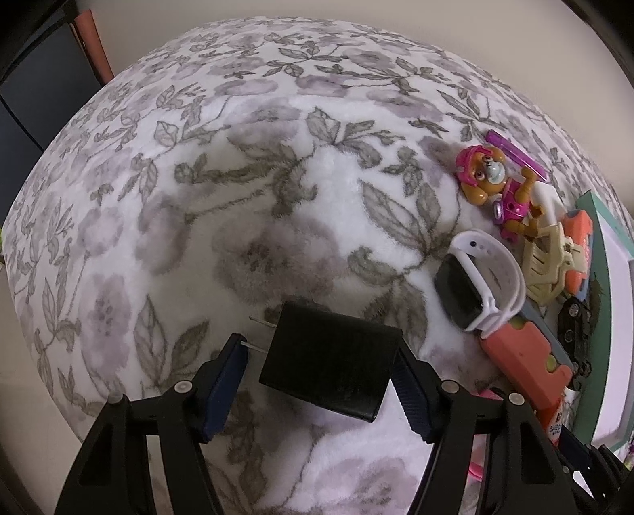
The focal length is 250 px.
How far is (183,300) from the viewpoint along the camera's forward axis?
12.6 centimetres

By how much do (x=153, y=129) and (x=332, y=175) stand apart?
0.191 meters

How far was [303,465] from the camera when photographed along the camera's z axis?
95 mm

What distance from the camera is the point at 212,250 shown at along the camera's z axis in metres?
0.137

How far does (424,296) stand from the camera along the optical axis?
129mm

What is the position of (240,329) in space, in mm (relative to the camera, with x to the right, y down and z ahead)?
(-40, 37, 121)

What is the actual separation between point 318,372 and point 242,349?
0.038 metres

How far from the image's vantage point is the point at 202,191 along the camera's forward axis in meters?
0.153

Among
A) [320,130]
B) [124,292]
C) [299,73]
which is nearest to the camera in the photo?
[124,292]

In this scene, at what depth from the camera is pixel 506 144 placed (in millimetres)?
174

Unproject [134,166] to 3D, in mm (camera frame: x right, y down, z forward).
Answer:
(-161, -84, 166)

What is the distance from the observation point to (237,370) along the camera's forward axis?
0.311ft

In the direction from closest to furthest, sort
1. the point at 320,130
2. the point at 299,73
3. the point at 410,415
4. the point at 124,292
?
the point at 410,415 → the point at 124,292 → the point at 320,130 → the point at 299,73

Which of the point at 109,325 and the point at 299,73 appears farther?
the point at 299,73

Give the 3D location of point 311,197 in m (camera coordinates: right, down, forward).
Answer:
(-0.003, -0.037, 0.150)

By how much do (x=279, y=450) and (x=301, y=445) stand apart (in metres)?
0.012

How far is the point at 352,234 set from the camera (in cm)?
14.2

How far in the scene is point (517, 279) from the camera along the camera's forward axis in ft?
0.332

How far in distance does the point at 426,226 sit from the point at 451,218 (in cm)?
2.3

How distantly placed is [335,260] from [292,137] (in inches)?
4.03

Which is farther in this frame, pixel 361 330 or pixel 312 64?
pixel 312 64

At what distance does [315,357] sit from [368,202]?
0.099m

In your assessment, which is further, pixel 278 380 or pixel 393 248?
pixel 393 248
